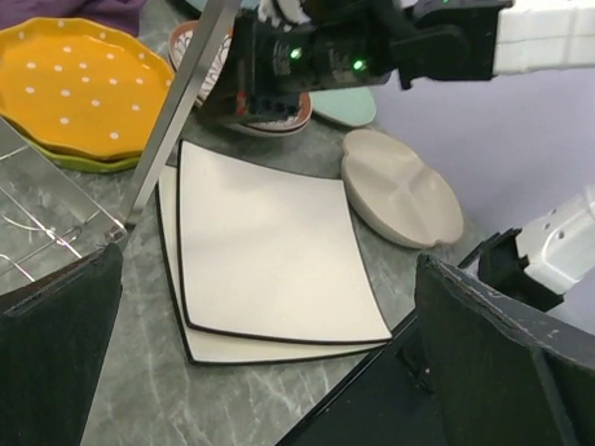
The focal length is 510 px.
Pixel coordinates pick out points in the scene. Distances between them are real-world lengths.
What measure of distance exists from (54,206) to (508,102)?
65.0 cm

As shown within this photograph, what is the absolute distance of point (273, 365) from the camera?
46.3 centimetres

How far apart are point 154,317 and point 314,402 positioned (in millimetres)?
163

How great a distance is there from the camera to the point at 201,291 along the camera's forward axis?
0.446 m

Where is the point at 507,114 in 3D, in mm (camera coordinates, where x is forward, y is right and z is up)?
(774, 322, 167)

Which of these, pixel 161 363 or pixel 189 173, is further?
pixel 189 173

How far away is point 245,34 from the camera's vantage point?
1.481 ft

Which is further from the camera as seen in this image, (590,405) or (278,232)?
(278,232)

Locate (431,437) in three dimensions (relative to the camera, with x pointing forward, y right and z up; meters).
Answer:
(0.500, 0.130, -0.208)

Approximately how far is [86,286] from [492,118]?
0.778 metres

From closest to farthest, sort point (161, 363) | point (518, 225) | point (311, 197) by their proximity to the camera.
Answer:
1. point (161, 363)
2. point (311, 197)
3. point (518, 225)

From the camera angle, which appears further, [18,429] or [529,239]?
[529,239]

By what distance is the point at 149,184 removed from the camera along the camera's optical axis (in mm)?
350

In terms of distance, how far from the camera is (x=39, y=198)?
44.2 centimetres

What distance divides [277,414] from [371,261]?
248mm

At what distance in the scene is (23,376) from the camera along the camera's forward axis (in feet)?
0.314

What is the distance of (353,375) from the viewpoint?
504 millimetres

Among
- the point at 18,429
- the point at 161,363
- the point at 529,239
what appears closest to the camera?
the point at 18,429

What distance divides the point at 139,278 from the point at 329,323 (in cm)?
18.8

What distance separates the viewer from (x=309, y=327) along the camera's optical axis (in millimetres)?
491

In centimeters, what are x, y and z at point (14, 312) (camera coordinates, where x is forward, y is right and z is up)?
(9.5, -5.4, -1.7)

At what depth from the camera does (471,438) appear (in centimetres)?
10.5

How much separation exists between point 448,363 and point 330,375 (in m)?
0.388
